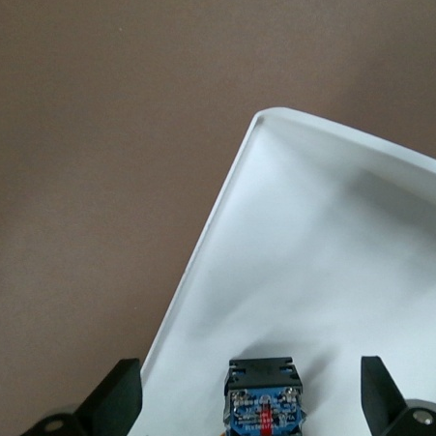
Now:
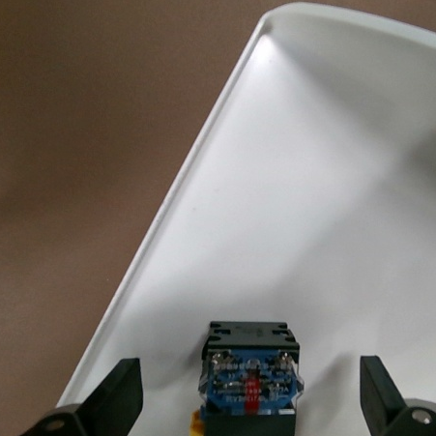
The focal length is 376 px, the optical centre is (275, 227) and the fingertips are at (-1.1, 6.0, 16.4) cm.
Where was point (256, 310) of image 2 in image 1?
[266, 349]
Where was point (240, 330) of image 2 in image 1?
[253, 368]
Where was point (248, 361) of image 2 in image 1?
[261, 397]
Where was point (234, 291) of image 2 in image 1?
[247, 335]
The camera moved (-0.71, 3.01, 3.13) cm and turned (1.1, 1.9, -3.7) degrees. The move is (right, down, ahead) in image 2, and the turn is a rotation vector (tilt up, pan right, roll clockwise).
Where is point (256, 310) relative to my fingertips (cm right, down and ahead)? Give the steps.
Same point in image 1: (266, 349)
Lens distortion: small
Corrected for the turn = (266, 349) rotated by (-1.1, -1.9, 3.7) degrees = (245, 356)
Disparity in y = 356 - 310 = 46 px
Pixels from centre = 356 - 227 = 129 px
Depth = (focal length * move down - pixels from centre * move ahead) / disparity = (376 * 3.01 - 129 * 3.13) / 46 = (1131.76 - 403.77) / 46 = 727.99 / 46 = 15.8 cm
Right of the camera = (x - centre x) * depth / focal length = (256 - 275) * 15.8 / 376 = -0.8 cm
Down from the camera = (y - centre y) * depth / focal length = (310 - 227) * 15.8 / 376 = 3.5 cm
Offset = (right, down, depth) - fingertips = (-0.8, 3.5, 15.8) - (-1.1, 6.0, 16.4) = (0.3, -2.5, -0.6) cm
Would closing now pinch that exact spot? no
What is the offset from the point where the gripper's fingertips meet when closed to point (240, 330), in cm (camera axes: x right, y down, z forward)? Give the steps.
Same point in image 1: (253, 368)
Lens distortion: small
Corrected for the turn = (253, 368) rotated by (-1.1, -1.9, 3.7) degrees = (231, 375)
Disparity in y = 375 - 330 = 45 px
Pixels from centre = 375 - 227 = 148 px
Depth = (focal length * move down - pixels from centre * move ahead) / disparity = (376 * 3.01 - 148 * 3.13) / 45 = (1131.76 - 463.24) / 45 = 668.52 / 45 = 14.9 cm
Right of the camera = (x - centre x) * depth / focal length = (240 - 275) * 14.9 / 376 = -1.4 cm
Down from the camera = (y - centre y) * depth / focal length = (330 - 227) * 14.9 / 376 = 4.1 cm
Offset = (right, down, depth) - fingertips = (-1.4, 4.1, 14.9) - (-1.1, 6.0, 16.4) = (-0.3, -1.9, -1.5) cm
Would closing now pinch that exact spot? no
